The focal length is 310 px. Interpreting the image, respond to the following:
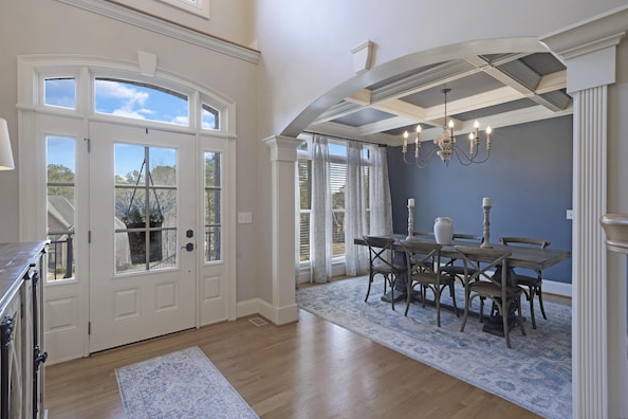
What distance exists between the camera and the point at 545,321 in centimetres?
356

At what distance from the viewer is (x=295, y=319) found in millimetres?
3610

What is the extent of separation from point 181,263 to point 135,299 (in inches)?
20.4

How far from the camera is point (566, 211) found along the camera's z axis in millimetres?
4454

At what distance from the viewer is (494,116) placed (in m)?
5.05

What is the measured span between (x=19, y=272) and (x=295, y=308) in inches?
114

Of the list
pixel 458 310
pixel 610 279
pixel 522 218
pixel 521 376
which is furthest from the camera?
pixel 522 218

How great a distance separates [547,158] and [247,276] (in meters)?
4.57

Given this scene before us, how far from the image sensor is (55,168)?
261 centimetres

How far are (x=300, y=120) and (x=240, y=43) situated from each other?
1.40 metres

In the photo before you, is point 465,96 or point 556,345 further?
point 465,96

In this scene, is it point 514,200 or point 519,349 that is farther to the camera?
point 514,200

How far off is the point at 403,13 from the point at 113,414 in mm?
3352

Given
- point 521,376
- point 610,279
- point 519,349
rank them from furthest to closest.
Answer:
point 519,349 > point 521,376 > point 610,279

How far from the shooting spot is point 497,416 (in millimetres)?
2021

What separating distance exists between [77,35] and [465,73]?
3595 millimetres

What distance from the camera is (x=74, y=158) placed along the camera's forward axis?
2.68 metres

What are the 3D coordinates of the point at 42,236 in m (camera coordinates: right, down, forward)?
(-2.22, 0.22, 2.51)

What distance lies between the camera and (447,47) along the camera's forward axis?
2.03 meters

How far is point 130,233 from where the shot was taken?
299cm

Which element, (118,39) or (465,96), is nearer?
(118,39)

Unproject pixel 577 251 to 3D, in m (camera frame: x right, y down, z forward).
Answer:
(1.30, 0.21, 1.58)

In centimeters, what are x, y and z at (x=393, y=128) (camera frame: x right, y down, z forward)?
(139, -141, 546)
